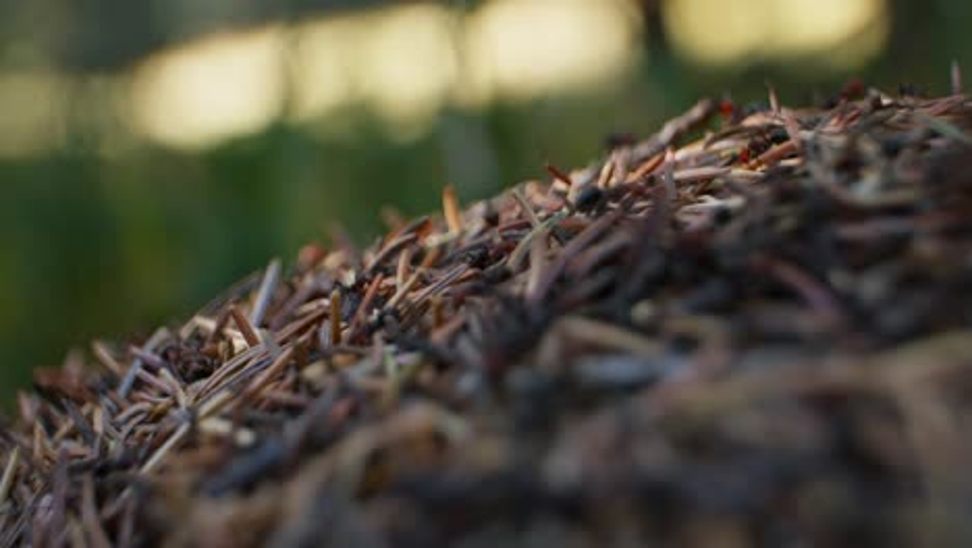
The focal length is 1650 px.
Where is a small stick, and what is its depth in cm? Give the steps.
Pixel: (264, 293)
Edge pixels: (254, 324), (277, 260)
Apparent size = √((277 - 254)² + (324 - 260)²) = 68 px
Physical size ≈ 1.3 cm
Distance from the camera = focal length × physical size / apparent size = 1650 × 1.3 / 68 = 31.5 cm
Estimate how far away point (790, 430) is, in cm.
20.7
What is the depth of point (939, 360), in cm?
20.9
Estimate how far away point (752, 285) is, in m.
0.227
